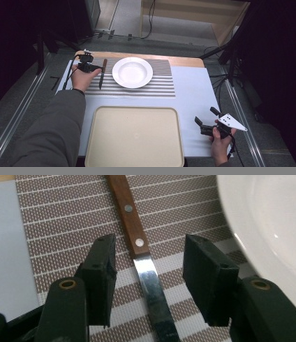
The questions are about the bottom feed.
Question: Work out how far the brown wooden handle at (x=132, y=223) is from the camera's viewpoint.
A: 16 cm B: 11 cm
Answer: A

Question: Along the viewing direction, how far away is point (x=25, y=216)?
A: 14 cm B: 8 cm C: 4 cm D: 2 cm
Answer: A

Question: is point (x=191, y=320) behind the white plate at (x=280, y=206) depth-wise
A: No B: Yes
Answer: A

